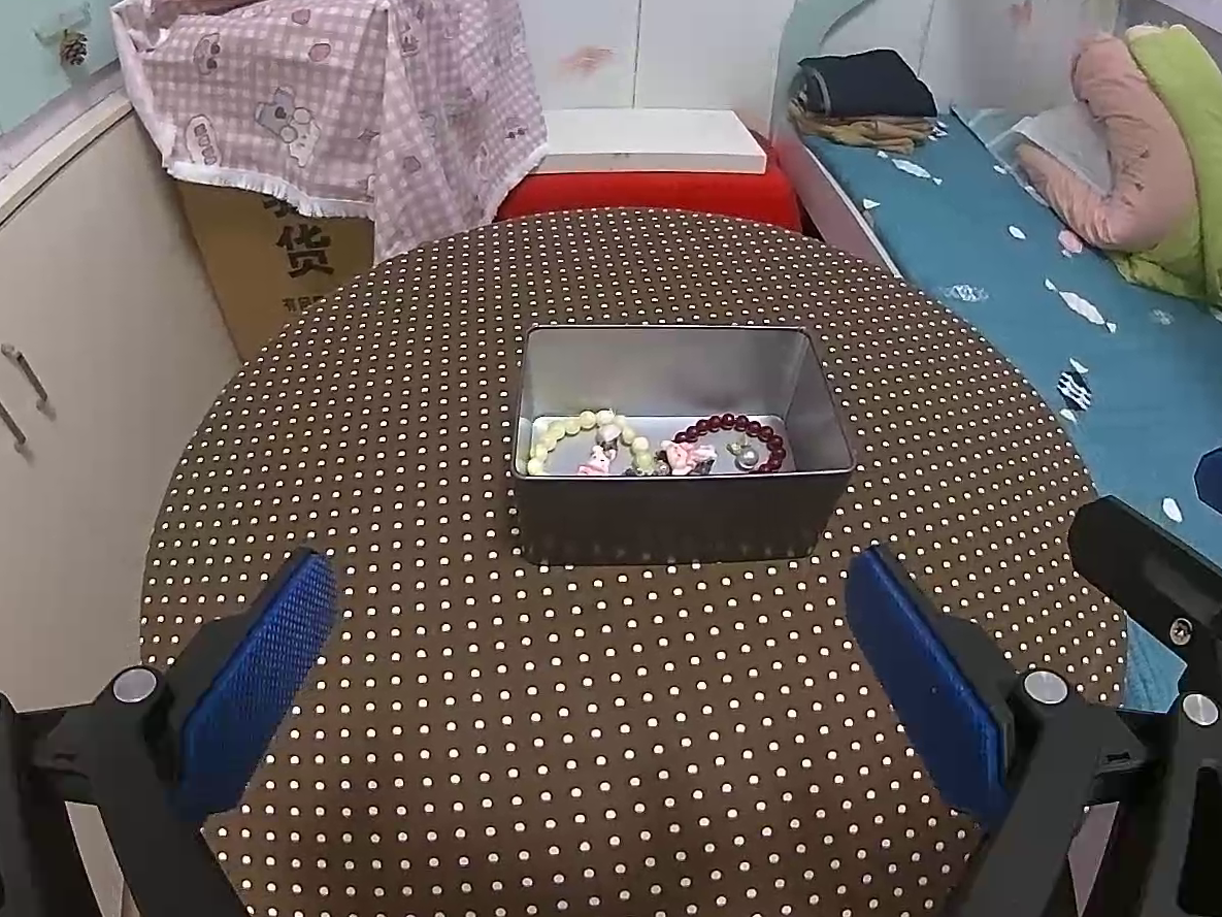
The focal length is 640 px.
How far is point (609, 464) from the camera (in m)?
0.332
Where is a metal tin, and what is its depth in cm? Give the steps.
Pixel: (663, 379)
Opposite edges: (683, 326), (683, 561)
Span in pixels = 561 - 326 = 235 px
Actual span ≈ 11.5 cm
Depth = focal length · actual span / span in pixels = 640 · 11.5 / 235 = 31.3 cm
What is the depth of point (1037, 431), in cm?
35.5
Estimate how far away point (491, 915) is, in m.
0.177
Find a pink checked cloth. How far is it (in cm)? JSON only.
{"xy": [365, 80], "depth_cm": 76.4}
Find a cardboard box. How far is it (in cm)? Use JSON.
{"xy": [273, 262], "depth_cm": 100.4}
